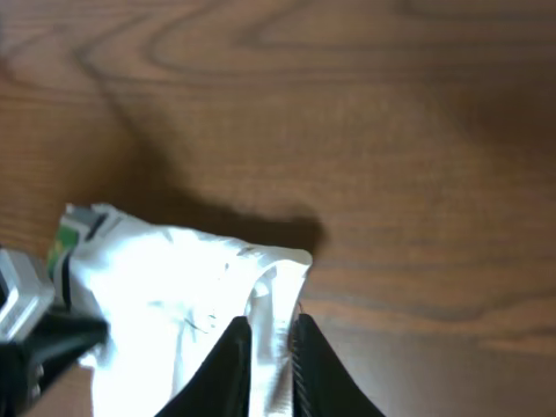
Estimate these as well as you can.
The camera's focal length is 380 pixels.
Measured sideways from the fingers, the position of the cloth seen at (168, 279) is 8 cm left.
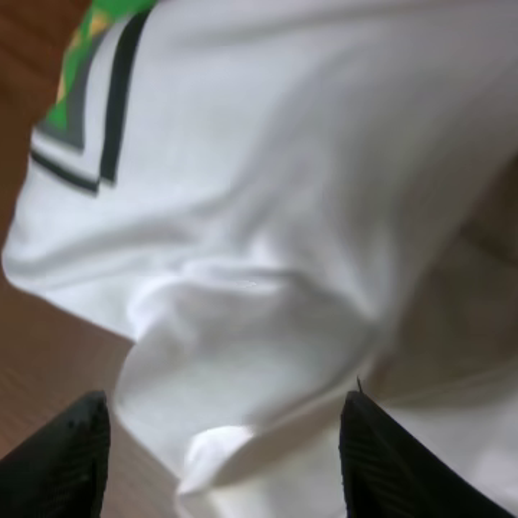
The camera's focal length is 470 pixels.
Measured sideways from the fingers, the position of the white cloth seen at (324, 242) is 3 cm right.
